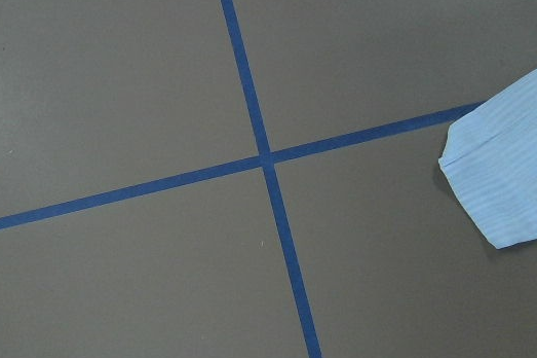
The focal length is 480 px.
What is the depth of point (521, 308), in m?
0.364
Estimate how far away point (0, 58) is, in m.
0.432
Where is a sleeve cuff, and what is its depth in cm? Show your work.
Position in the image: (504, 173)
Opposite edges: (491, 98), (491, 245)
Size in the image = 245 − 98 = 147 px
Physical size ≈ 11.7 cm
Distance from the camera = focal length × physical size / size in the image = 480 × 11.7 / 147 = 38.2 cm
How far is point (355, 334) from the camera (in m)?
0.374
